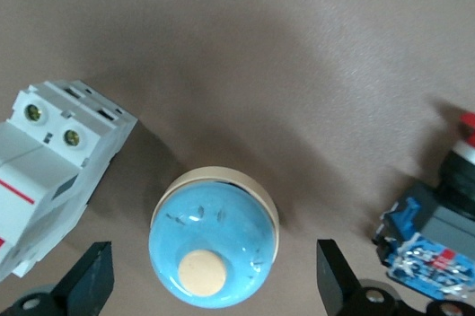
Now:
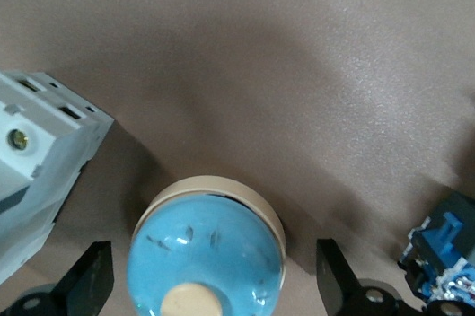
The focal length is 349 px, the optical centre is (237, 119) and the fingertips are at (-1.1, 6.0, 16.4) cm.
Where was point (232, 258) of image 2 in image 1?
[234, 232]
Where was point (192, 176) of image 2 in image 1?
[202, 166]
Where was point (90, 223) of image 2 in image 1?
[116, 205]
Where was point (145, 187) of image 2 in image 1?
[162, 174]
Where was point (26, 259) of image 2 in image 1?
[64, 235]
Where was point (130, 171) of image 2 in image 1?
[150, 162]
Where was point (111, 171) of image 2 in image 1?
[134, 161]
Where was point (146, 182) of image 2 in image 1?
[163, 171]
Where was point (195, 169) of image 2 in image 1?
[204, 160]
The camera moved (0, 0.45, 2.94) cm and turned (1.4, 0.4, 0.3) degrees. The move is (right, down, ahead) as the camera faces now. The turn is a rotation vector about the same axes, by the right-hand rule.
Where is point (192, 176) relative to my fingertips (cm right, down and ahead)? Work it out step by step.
Match in image 1: (202, 166)
Lens distortion: small
Without the rotation = (202, 166) rotated by (-1.4, -0.4, -0.3) degrees = (200, 175)
Shift in x = 200 − 192 = 8 px, too small to triangulate
Depth ≈ 14.4 cm
Right of the camera = (x − centre x) × depth ÷ focal length = (192 − 237) × 14.4 ÷ 349 = -1.9 cm
Down from the camera = (y − centre y) × depth ÷ focal length = (176 − 119) × 14.4 ÷ 349 = 2.4 cm
Offset = (right, down, depth) − fingertips = (-1.9, 2.4, 14.4) − (-1.1, 6.0, 16.4) = (-0.8, -3.6, -2.0) cm
Would the fingertips close on that exact spot? no
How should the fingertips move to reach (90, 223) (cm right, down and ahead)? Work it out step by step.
Match in image 1: (116, 205)
Lens distortion: small
Without the rotation = (116, 205) rotated by (-1.4, -0.4, -0.3) degrees = (113, 215)
Shift in x = 113 − 90 = 23 px
Pixels from centre = 113 − 237 = -124 px
Depth = (focal length × move right − pixels from centre × move ahead) ÷ shift = (349 × 0 − (-124) × 2.94) ÷ 23 = (0 − (-364.56)) ÷ 23 = 364.56 ÷ 23 = 15.9 cm
Right of the camera = (x − centre x) × depth ÷ focal length = (90 − 237) × 15.9 ÷ 349 = -6.7 cm
Down from the camera = (y − centre y) × depth ÷ focal length = (223 − 119) × 15.9 ÷ 349 = 4.7 cm
Offset = (right, down, depth) − fingertips = (-6.7, 4.7, 15.9) − (-1.1, 6.0, 16.4) = (-5.6, -1.3, -0.5) cm
Would the fingertips close on that exact spot? no
